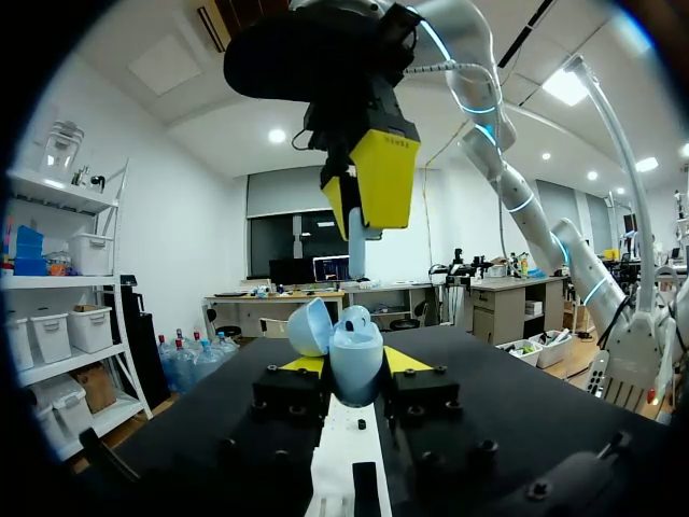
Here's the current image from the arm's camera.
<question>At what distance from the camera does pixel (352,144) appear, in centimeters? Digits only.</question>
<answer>9.0</answer>
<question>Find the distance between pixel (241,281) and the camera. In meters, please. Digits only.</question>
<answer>2.912</answer>
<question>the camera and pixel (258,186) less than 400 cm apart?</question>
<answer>Yep.</answer>
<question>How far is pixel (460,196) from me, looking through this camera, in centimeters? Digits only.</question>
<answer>288.3</answer>
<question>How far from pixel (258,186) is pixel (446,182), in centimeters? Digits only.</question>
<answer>277.1</answer>
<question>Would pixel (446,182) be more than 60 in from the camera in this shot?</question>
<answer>Yep.</answer>
